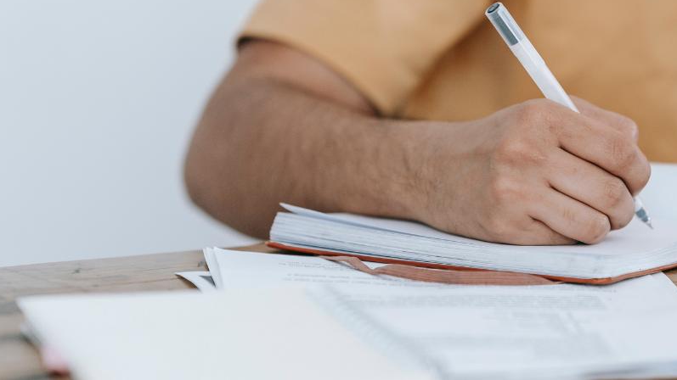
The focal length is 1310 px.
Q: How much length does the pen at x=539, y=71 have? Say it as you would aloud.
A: Thirteen centimetres.
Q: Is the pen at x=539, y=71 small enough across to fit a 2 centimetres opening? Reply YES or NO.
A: YES.
